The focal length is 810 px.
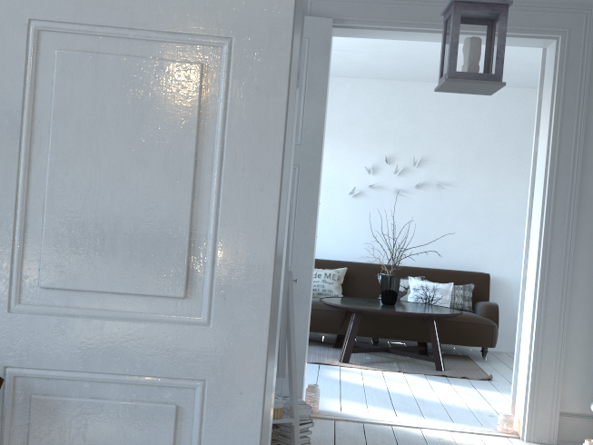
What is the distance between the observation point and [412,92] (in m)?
8.75

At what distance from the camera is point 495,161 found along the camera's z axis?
869cm

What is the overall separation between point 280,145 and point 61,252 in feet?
1.66

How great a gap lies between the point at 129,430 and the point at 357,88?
7434mm

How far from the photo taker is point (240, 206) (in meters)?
1.68

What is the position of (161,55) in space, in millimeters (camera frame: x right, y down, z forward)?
(-282, -346, 1677)

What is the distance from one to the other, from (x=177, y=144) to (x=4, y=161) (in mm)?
357

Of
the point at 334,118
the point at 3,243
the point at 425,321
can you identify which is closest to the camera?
the point at 3,243

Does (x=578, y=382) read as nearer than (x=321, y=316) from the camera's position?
Yes

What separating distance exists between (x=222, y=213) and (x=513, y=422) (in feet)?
12.0

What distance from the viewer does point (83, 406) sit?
1648 mm

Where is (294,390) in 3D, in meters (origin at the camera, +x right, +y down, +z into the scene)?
(-0.01, 0.84, 3.99)

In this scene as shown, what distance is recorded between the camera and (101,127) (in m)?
1.66

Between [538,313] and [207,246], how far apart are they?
341 centimetres

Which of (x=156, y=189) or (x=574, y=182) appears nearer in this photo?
(x=156, y=189)

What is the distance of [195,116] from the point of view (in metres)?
1.68

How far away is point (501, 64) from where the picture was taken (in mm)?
3098

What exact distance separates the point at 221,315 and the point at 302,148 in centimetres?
309

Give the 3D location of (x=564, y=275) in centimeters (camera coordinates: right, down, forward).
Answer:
(153, 30, 467)

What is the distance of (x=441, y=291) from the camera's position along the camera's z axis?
8139 millimetres

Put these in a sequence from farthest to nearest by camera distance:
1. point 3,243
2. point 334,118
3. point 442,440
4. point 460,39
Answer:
1. point 334,118
2. point 442,440
3. point 460,39
4. point 3,243

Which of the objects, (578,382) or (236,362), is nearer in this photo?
(236,362)

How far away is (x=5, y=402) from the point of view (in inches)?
64.3
